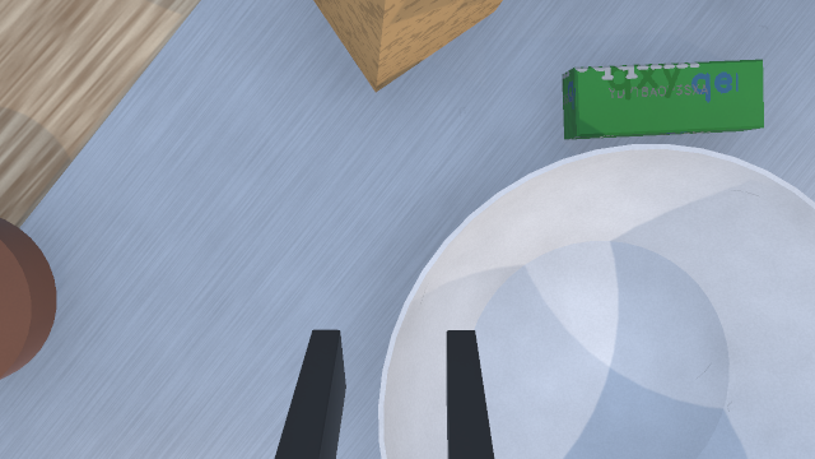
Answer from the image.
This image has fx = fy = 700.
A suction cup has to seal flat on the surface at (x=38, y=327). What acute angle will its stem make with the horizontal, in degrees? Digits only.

0

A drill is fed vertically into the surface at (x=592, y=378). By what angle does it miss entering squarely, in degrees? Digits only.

0

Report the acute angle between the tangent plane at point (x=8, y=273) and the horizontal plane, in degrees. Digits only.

0

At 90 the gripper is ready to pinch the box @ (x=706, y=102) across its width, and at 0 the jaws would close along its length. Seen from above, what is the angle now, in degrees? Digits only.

3

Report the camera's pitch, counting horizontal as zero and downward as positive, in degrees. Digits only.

85

